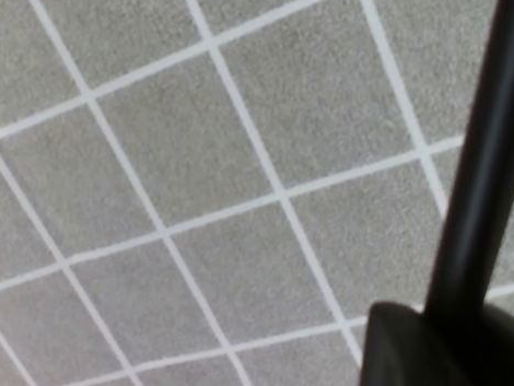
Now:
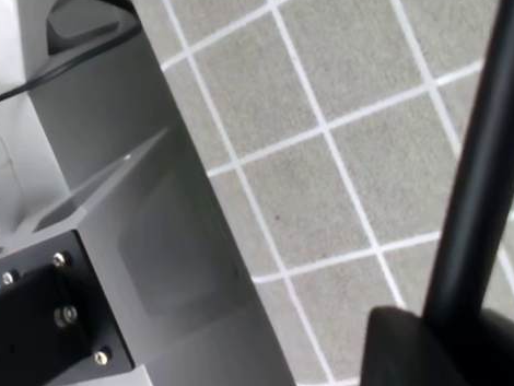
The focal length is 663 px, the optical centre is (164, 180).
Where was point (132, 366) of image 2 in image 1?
out of view
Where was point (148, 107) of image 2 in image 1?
out of view
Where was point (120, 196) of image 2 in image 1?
out of view
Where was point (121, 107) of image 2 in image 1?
out of view
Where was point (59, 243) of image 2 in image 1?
out of view
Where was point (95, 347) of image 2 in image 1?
out of view
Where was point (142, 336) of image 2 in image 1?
out of view
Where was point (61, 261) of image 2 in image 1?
out of view
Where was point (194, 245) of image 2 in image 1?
out of view
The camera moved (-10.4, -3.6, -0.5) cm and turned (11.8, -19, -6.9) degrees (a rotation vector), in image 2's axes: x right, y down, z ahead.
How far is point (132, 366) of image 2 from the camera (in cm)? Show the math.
Match in image 1: out of view, so can't triangulate
Depth ≈ 29.0 cm
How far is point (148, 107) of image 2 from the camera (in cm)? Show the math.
Match in image 1: out of view, so can't triangulate
Depth ≈ 47.5 cm
